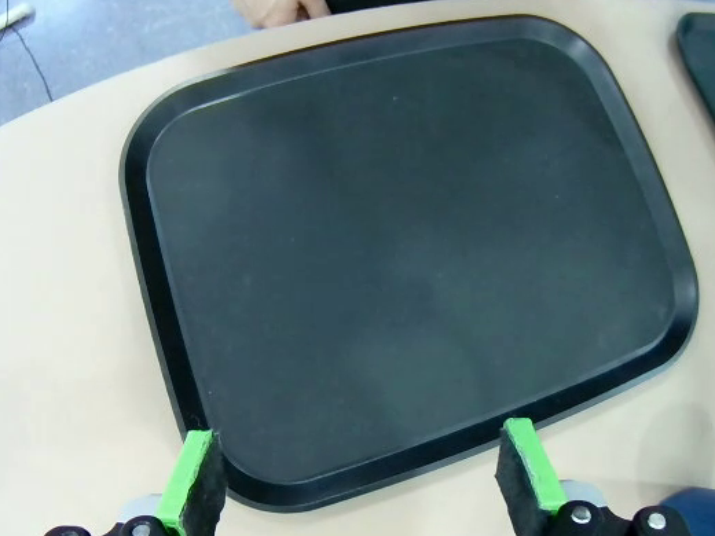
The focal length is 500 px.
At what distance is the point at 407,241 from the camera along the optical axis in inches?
11.38

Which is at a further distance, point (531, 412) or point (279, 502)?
point (531, 412)

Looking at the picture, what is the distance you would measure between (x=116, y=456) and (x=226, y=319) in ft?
0.351

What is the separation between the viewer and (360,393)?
10.60 inches

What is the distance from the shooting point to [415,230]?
0.291 m

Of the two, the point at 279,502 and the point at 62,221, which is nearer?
the point at 279,502

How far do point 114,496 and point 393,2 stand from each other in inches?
17.72

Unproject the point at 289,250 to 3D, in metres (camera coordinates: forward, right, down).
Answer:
(0.282, -0.039, -0.010)

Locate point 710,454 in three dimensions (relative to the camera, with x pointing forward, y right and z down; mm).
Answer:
(281, 259, 131)

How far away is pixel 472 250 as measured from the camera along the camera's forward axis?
29.1 centimetres

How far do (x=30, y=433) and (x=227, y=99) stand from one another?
0.245 m

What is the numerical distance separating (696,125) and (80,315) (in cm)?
47.6

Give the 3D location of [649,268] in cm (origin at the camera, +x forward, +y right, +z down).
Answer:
(29.9, 19.8, -0.2)

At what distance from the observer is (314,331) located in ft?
0.899

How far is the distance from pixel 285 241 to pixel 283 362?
0.225 feet

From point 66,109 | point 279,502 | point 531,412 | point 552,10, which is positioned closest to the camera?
point 279,502

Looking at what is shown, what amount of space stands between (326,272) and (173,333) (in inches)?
3.65

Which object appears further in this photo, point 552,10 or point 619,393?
point 552,10

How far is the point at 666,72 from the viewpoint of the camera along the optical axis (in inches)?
13.50

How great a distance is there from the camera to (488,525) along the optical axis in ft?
0.859

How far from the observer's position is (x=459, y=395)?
0.896ft

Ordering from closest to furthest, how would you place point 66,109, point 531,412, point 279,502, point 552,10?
point 279,502 → point 531,412 → point 66,109 → point 552,10

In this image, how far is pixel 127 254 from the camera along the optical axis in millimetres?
278
